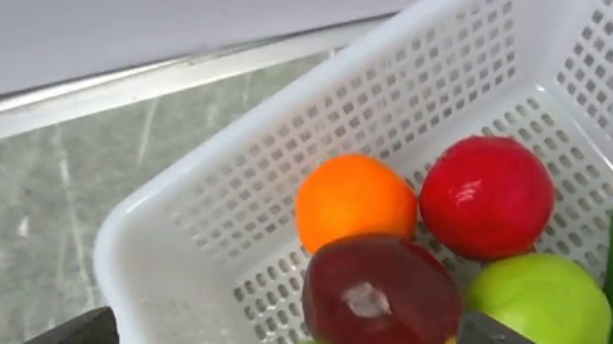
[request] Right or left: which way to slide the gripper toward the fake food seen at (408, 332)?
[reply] With respect to the fingers, the fake food seen at (408, 332) is located on the right.
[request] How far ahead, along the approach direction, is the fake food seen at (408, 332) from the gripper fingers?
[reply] Looking down the gripper's axis, the fingertips are behind the fake food seen at (408, 332) by 7.3 cm.
